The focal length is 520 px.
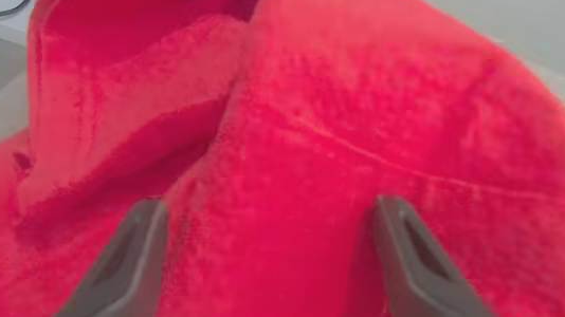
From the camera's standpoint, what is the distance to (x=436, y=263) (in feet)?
0.271

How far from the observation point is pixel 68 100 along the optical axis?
6.29 inches

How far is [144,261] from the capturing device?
89 mm

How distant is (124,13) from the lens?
0.160m

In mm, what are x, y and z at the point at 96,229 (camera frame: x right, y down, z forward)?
(-52, 20, 148)

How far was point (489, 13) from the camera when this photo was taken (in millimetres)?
613

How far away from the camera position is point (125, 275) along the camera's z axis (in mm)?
85

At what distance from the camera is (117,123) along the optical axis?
15.1cm

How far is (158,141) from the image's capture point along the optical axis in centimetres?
14.6

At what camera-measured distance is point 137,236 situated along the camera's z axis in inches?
3.71
